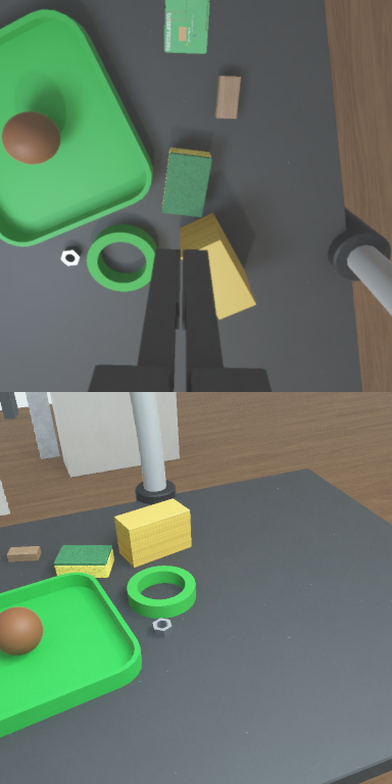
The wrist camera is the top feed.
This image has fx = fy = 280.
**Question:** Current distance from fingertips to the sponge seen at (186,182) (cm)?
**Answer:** Something like 24.4cm.

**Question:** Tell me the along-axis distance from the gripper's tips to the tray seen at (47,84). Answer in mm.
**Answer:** The tray seen at (47,84): 264mm.

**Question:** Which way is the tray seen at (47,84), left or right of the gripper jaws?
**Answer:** It's left for the tray seen at (47,84).

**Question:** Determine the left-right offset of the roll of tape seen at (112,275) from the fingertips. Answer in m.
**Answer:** 0.112m to the left to line up with the roll of tape seen at (112,275).

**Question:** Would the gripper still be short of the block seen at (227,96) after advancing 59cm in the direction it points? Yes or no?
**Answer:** no

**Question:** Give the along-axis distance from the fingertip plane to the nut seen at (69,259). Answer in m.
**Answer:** 0.257m.

